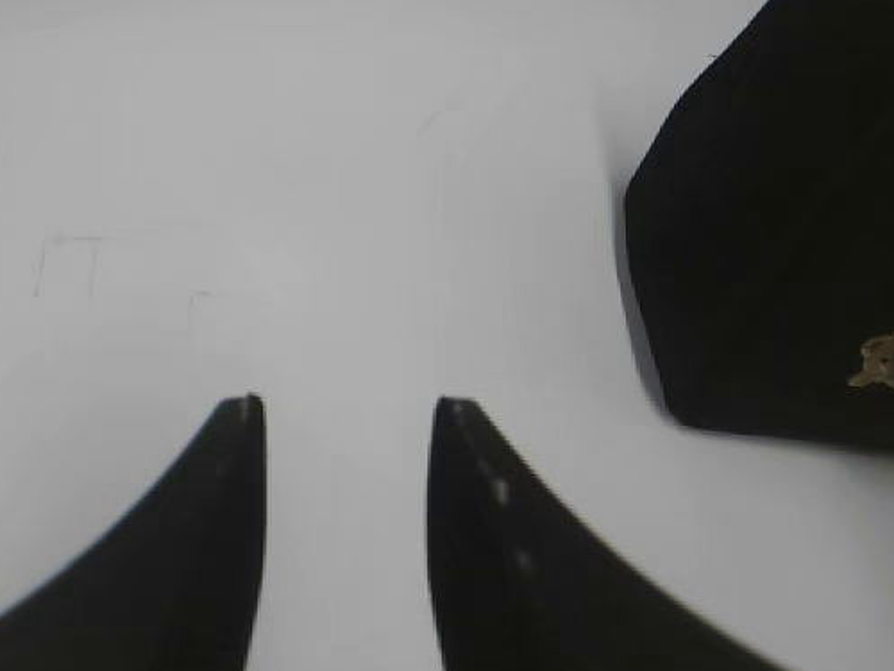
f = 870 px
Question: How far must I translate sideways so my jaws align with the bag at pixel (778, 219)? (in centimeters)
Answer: 17.5 right

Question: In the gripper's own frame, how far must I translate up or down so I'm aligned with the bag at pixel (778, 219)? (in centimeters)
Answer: 4.9 down

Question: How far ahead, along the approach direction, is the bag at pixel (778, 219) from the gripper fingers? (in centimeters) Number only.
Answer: 23.5

